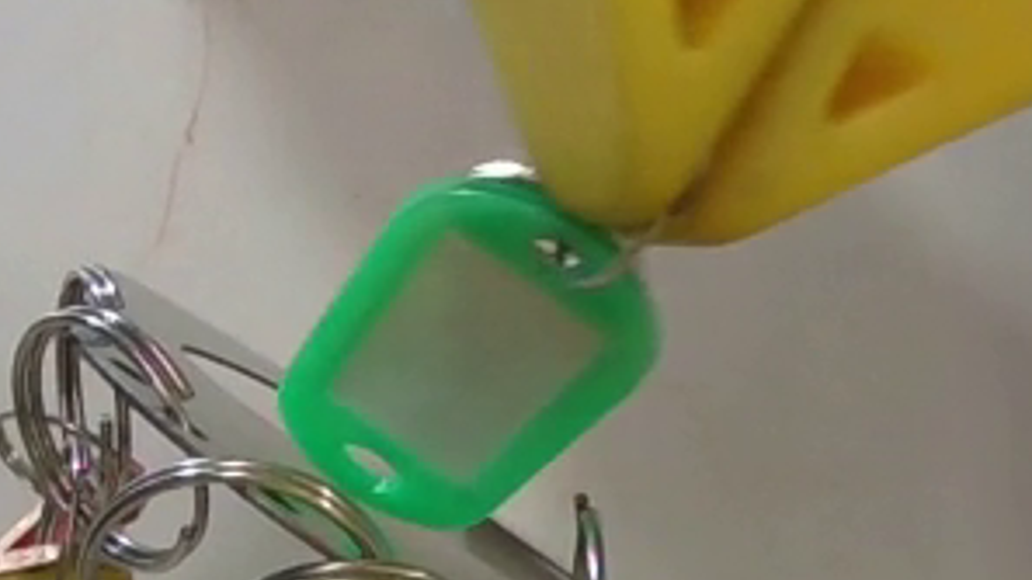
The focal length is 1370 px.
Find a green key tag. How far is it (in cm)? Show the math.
Location: (488, 328)
Edge pixels: (352, 275), (579, 435)
Size in pixels = √((579 − 352)² + (435 − 275)²) = 278 px
Actual size ≈ 2.0 cm
Depth = focal length × actual size ÷ size in pixels = 1370 × 2.0 ÷ 278 = 9.9 cm
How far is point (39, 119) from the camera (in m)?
0.252
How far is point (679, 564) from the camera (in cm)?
25.7
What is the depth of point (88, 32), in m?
0.267
